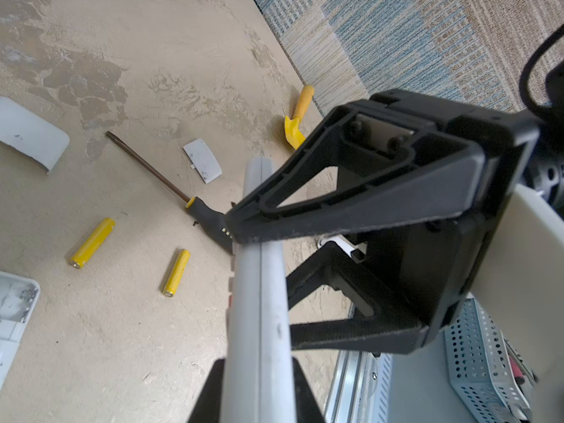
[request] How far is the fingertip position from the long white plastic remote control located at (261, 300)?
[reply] 0.036 meters
